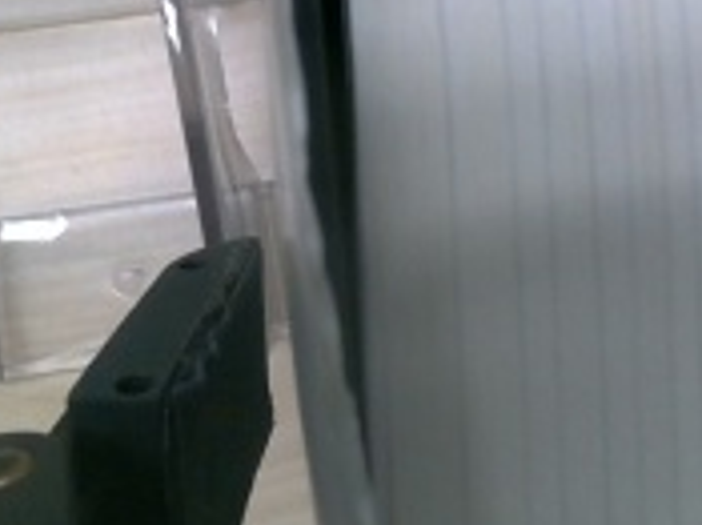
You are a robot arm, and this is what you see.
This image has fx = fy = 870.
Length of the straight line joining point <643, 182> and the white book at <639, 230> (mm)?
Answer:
3 mm
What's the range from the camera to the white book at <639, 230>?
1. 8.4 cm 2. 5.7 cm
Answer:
2
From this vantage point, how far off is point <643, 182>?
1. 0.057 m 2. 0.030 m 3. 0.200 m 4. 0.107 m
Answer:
1
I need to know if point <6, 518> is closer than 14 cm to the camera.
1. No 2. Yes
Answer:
2
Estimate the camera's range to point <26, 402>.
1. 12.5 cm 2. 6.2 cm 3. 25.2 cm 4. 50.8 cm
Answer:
3
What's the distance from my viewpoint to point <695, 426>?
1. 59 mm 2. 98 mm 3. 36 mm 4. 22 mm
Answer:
1
